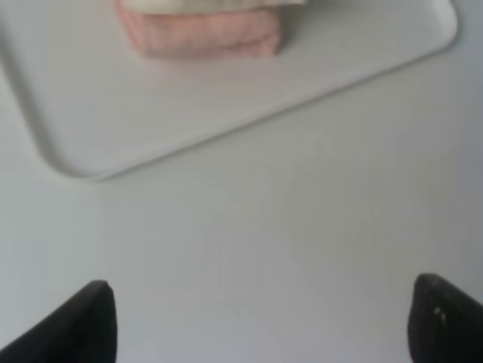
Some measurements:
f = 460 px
Input: Is the tray at (189,105) rightward of where the gripper currently is?
Output: No.
